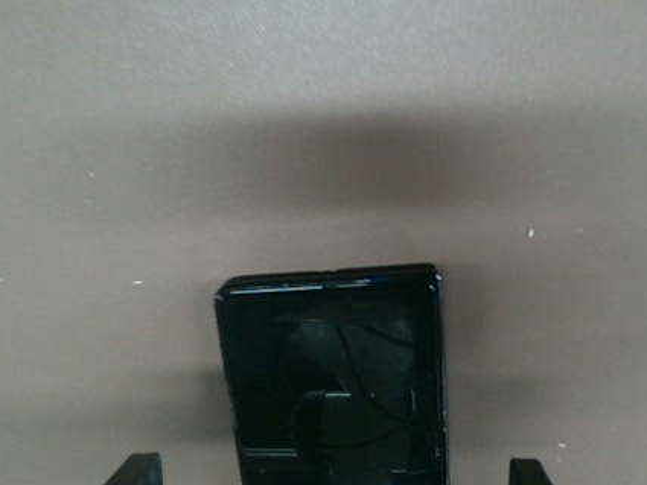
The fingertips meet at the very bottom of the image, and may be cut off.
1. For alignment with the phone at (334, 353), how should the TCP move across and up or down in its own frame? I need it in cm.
0.3 centimetres to the left / 2.7 centimetres up
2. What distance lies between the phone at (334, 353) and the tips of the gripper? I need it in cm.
3.6 centimetres
